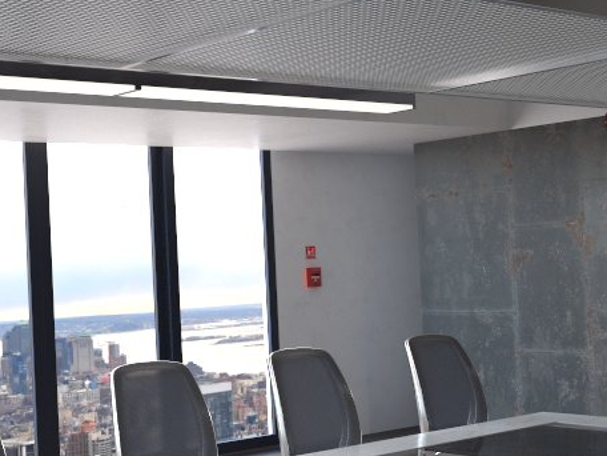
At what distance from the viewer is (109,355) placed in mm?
9065

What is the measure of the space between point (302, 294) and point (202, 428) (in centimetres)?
522

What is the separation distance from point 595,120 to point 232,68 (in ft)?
16.5

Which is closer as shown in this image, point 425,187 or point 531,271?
point 531,271

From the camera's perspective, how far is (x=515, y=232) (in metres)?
9.40

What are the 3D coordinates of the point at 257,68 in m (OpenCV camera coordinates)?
(-0.18, -0.60, 4.48)

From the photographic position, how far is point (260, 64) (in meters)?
4.40

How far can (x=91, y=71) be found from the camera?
552 cm

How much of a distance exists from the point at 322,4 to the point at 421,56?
1.11 meters

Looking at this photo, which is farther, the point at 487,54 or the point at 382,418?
the point at 382,418

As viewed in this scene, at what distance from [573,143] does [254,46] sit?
5448mm

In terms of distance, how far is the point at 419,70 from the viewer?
4.75m

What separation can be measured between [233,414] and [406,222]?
270 cm

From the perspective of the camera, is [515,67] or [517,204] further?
[517,204]

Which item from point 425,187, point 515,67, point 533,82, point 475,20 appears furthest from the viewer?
point 425,187

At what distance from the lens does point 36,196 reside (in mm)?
8677

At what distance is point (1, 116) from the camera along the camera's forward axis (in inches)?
276

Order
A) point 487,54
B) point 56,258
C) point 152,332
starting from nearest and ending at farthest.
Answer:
point 487,54
point 56,258
point 152,332

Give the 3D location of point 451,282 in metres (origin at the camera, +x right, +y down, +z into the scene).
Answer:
(1.21, 0.44, 9.87)

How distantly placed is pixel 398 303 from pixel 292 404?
5804 millimetres

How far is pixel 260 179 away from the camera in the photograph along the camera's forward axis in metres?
10.1

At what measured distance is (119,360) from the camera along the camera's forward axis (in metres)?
9.12

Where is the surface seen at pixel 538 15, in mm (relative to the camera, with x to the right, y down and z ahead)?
(731, -666, 3808)
